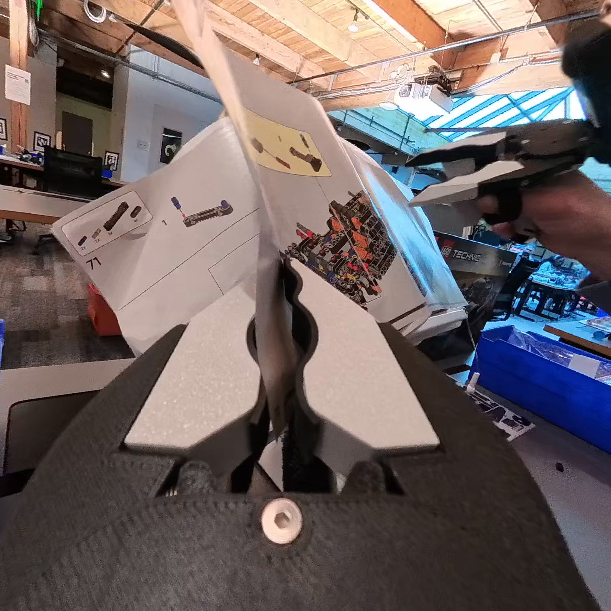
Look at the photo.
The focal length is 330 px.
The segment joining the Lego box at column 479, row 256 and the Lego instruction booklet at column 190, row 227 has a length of 61.3 centimeters.
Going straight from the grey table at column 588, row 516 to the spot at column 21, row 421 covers 60.2 centimeters.
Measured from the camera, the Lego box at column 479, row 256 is 66.1 centimeters away.
